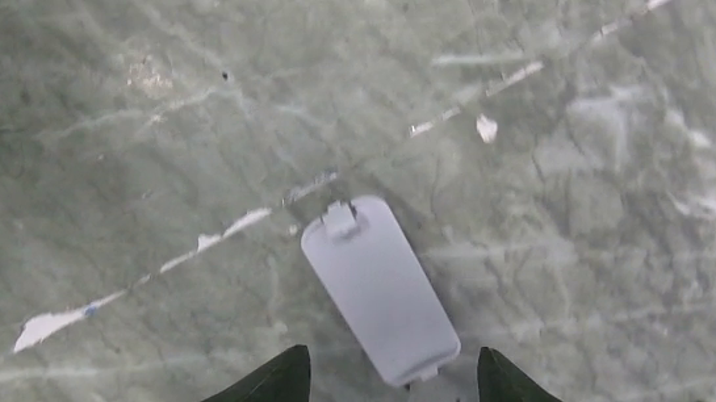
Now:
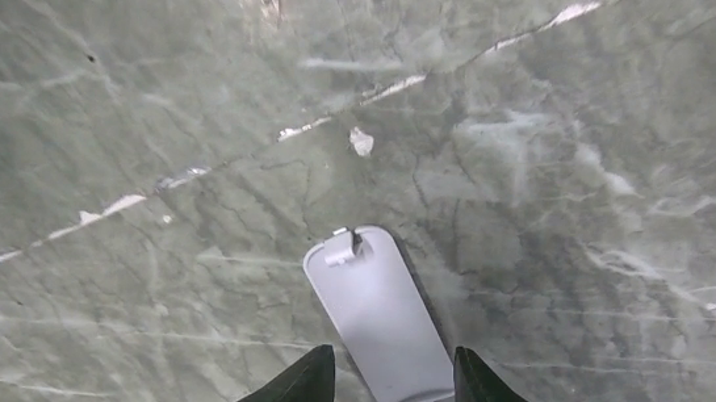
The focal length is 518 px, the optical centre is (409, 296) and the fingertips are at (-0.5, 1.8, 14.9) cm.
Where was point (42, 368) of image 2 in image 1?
out of view
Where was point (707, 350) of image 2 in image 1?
out of view
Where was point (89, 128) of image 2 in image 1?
[216, 146]
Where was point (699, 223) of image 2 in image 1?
out of view
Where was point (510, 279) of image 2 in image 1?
[613, 237]
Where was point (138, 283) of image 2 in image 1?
[257, 303]
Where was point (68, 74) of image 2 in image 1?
[198, 94]
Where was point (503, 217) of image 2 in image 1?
[608, 181]
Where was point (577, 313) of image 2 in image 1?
[668, 259]
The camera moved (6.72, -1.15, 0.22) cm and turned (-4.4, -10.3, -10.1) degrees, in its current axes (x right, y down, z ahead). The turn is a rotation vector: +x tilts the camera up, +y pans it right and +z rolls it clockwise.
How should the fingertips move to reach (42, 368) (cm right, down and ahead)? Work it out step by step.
Match in image 1: out of view, so can't triangulate
Depth ≈ 17.9 cm
Right of the camera = (x - centre x) * depth / focal length = (42 - 409) * 17.9 / 518 = -12.7 cm
Down from the camera = (y - centre y) * depth / focal length = (368 - 296) * 17.9 / 518 = 2.5 cm
From the fingertips = (right, down, depth) - fingertips = (-12.7, 2.5, 17.9) - (-0.5, 1.8, 14.9) = (-12.2, 0.7, 3.0) cm
Between the fingers? no
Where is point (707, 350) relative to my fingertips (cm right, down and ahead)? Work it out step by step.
Match in image 1: out of view, so can't triangulate
Depth ≈ 14.8 cm
Right of the camera = (x - centre x) * depth / focal length = (707 - 409) * 14.8 / 518 = 8.5 cm
Down from the camera = (y - centre y) * depth / focal length = (350 - 296) * 14.8 / 518 = 1.5 cm
From the fingertips = (right, down, depth) - fingertips = (8.5, 1.5, 14.8) - (-0.5, 1.8, 14.9) = (9.0, -0.3, -0.1) cm
Between the fingers? no
